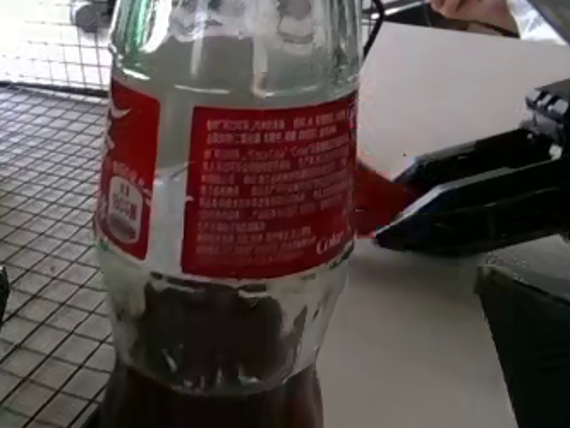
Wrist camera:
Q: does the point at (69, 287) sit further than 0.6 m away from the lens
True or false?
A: false
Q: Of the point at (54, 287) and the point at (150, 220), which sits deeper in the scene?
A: Of the pair the point at (54, 287) and the point at (150, 220), the one farther out is the point at (54, 287).
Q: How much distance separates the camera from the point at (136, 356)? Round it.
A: Along the camera's viewing axis, the point at (136, 356) is 0.14 m out.
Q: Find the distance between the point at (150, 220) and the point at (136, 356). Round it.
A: Going straight from the point at (150, 220) to the point at (136, 356) covers 0.03 m.
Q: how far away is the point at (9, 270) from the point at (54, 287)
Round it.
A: Measured in 3D, the distance from the point at (54, 287) to the point at (9, 270) is 0.02 m.
